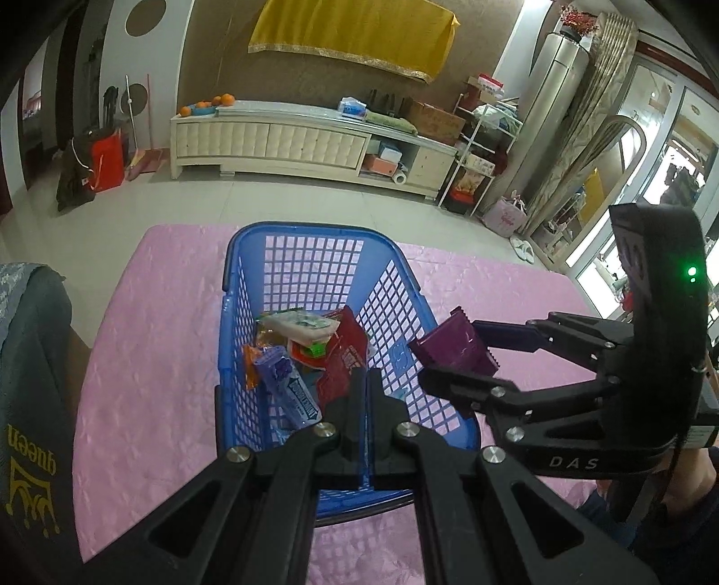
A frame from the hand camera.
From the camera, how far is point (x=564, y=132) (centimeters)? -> about 129.0 cm
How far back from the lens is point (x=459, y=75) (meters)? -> about 1.287 m
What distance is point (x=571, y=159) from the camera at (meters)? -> about 1.363 m
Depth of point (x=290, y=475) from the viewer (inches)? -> about 2.3 in
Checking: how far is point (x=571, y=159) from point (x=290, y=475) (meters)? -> about 2.272 m
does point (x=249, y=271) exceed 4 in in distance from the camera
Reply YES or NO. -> YES
